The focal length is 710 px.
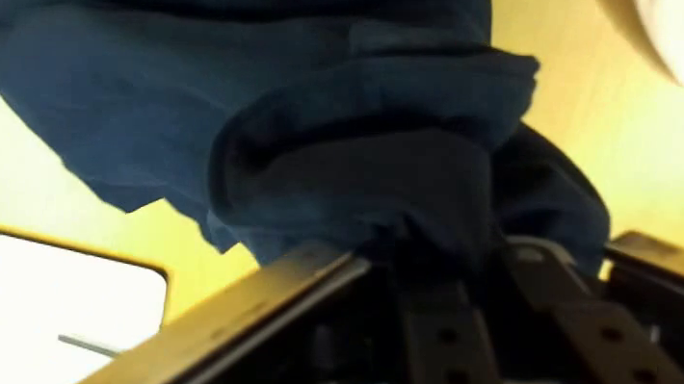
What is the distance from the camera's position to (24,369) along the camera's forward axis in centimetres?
47.6

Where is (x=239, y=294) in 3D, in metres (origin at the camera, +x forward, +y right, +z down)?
(0.116, -0.017, 0.017)

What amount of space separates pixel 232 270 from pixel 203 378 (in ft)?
1.136

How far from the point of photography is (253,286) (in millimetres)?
119

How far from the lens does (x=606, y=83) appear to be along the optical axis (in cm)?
37.6

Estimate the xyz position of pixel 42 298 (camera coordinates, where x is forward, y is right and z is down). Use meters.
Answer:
(0.449, -0.191, 0.068)

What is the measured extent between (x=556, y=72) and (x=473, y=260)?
27.3 cm

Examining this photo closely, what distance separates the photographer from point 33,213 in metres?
0.426

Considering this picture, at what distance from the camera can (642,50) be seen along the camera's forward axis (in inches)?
14.41

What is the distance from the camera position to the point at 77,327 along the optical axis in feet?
1.502

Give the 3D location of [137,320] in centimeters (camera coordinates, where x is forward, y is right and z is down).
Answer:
(45.2, -13.1, 8.2)

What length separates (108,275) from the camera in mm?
438

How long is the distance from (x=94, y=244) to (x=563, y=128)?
11.27 inches

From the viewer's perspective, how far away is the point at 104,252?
17.20 inches

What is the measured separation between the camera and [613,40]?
36.5 cm
